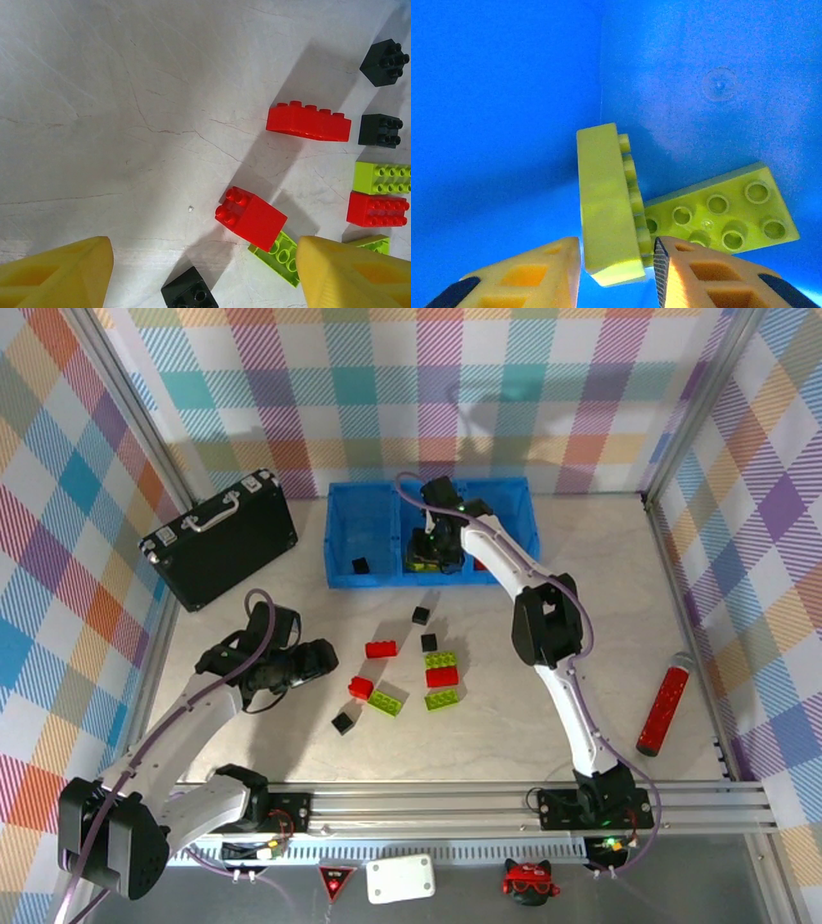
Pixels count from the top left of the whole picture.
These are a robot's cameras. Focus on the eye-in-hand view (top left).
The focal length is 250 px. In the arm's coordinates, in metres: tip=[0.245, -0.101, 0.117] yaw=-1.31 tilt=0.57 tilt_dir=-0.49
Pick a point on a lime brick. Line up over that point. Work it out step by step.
Lime brick: at (276, 254)
Going straight down, the gripper lands at: (148, 197)
Offset right in the picture ≈ 0.109 m
Offset up in the picture ≈ -0.059 m
Picture right, in the arm's axes = (cos(yaw), sin(yaw)) = (cos(-1.31), sin(-1.31)) = (0.258, -0.966)
Picture up, in the arm's axes = (-sin(yaw), cos(yaw)) = (0.966, 0.258)
Move = offset right × picture right + offset up × picture up = 0.109 × (0.258, -0.966) + (-0.059) × (0.966, 0.258) = (-0.029, -0.121) m
Target = tip + move = (0.245, -0.101) + (-0.029, -0.121) = (0.216, -0.222) m
Length of the move = √((-0.029)² + (-0.121)²) = 0.124 m
Lined up already (within 0.02 m)? 0.124 ≥ 0.02, so no
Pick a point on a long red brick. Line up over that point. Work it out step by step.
Long red brick: at (308, 122)
Going straight down, the gripper lands at: (148, 197)
Offset right in the picture ≈ 0.118 m
Offset up in the picture ≈ 0.054 m
Picture right, in the arm's axes = (cos(yaw), sin(yaw)) = (cos(-1.31), sin(-1.31)) = (0.258, -0.966)
Picture up, in the arm's axes = (-sin(yaw), cos(yaw)) = (0.966, 0.258)
Move = offset right × picture right + offset up × picture up = 0.118 × (0.258, -0.966) + 0.054 × (0.966, 0.258) = (0.083, -0.100) m
Target = tip + move = (0.245, -0.101) + (0.083, -0.100) = (0.328, -0.201) m
Length of the move = √(0.083² + (-0.100)²) = 0.130 m
Lined up already (within 0.02 m)? 0.130 ≥ 0.02, so no
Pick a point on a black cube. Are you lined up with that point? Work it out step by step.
Black cube: at (188, 292)
Going straight down, the gripper lands at: (148, 197)
Offset right in the picture ≈ 0.025 m
Offset up in the picture ≈ -0.070 m
Picture right, in the arm's axes = (cos(yaw), sin(yaw)) = (cos(-1.31), sin(-1.31)) = (0.258, -0.966)
Picture up, in the arm's axes = (-sin(yaw), cos(yaw)) = (0.966, 0.258)
Move = offset right × picture right + offset up × picture up = 0.025 × (0.258, -0.966) + (-0.070) × (0.966, 0.258) = (-0.061, -0.042) m
Target = tip + move = (0.245, -0.101) + (-0.061, -0.042) = (0.184, -0.143) m
Length of the move = √((-0.061)² + (-0.042)²) = 0.074 m
Lined up (within 0.02 m)? 0.074 ≥ 0.02, so no
